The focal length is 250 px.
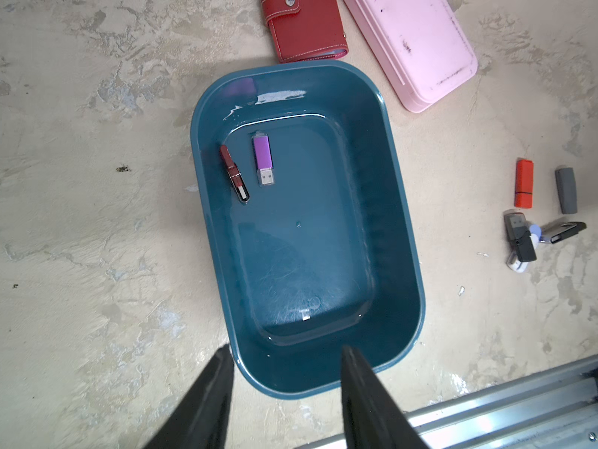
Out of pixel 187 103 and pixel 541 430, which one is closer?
pixel 187 103

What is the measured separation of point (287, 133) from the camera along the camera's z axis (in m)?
0.263

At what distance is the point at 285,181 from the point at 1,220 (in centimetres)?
25.7

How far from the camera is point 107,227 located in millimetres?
232

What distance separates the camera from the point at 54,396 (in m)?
0.221

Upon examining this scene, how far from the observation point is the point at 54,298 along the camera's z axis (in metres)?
0.222

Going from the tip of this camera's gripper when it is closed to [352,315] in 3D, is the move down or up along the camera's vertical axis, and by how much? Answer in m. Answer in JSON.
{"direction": "down", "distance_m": 0.042}

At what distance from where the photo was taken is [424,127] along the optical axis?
0.297 metres

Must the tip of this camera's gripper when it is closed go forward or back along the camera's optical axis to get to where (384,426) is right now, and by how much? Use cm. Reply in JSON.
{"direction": "back", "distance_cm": 3.4}

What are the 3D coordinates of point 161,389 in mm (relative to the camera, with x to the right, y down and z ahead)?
(-130, 146, 237)

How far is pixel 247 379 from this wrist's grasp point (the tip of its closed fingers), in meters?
0.112

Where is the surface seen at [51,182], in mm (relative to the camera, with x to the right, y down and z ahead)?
(-228, -36, 224)

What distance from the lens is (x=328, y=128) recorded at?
0.271m

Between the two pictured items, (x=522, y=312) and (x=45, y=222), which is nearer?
(x=45, y=222)

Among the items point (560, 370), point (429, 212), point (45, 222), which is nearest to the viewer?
point (45, 222)

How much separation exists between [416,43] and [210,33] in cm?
21.3

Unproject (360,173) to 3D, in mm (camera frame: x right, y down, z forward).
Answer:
(64, -50, 265)

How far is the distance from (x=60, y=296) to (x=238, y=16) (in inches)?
12.17

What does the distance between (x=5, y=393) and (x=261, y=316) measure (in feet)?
0.744

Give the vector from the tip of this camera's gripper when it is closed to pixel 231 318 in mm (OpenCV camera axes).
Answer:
(-48, 17, 90)

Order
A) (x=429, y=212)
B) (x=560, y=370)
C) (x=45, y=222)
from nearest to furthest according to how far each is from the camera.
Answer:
(x=45, y=222), (x=429, y=212), (x=560, y=370)

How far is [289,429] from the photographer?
0.843 ft

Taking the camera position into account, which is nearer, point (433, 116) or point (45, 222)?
point (45, 222)

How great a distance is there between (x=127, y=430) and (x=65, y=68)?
0.323 metres

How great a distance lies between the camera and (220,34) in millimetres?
255

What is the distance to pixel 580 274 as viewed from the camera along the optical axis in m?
0.335

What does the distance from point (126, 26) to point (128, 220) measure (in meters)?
0.180
